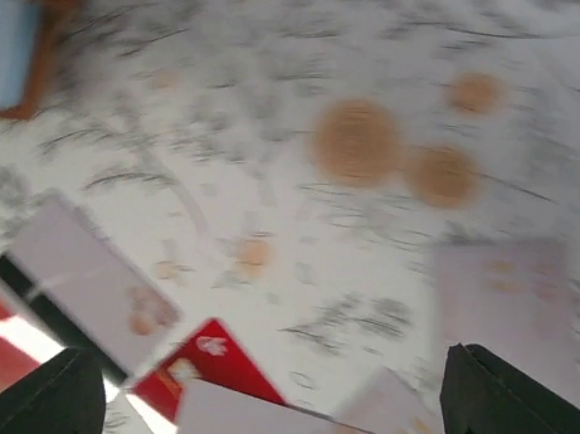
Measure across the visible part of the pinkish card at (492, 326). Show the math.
Real size ≈ 5.2 cm
Edges: (441, 330), (572, 320)
Size in pixels = √((572 - 441)² + (330 - 320)²) = 131 px
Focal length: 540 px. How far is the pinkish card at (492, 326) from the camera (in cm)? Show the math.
Distance = focal length × real size / size in pixels = 540 × 5.2 / 131 = 21.4 cm
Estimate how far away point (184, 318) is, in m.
0.24
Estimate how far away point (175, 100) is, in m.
0.25
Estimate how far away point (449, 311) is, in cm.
22.4
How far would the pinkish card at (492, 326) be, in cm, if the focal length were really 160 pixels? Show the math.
Distance = focal length × real size / size in pixels = 160 × 5.2 / 131 = 6.4 cm
